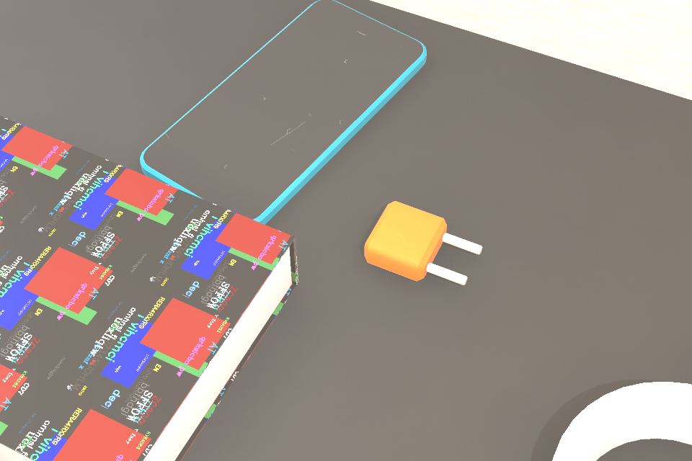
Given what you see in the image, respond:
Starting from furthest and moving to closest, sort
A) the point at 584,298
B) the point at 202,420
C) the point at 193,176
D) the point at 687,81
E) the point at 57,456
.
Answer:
the point at 687,81
the point at 193,176
the point at 584,298
the point at 202,420
the point at 57,456

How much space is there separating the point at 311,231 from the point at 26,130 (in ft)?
0.464

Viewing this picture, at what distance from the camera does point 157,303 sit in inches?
17.04

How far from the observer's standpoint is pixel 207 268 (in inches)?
17.48

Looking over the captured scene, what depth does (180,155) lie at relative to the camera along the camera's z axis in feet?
1.704

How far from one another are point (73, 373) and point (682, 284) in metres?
0.272

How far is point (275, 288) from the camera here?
1.517ft

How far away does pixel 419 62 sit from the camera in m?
0.562

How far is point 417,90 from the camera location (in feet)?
1.833

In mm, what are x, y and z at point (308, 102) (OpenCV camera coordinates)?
(-19, -66, 542)

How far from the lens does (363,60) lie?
0.561 m

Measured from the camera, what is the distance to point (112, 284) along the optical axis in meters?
0.439

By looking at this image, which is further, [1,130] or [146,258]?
[1,130]

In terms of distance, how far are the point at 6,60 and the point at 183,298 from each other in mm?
218

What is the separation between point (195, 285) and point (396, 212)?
0.105 metres

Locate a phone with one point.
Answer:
(285, 111)

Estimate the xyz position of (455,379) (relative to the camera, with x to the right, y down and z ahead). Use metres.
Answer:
(0.047, 0.064, 0.451)

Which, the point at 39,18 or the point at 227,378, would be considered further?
the point at 39,18
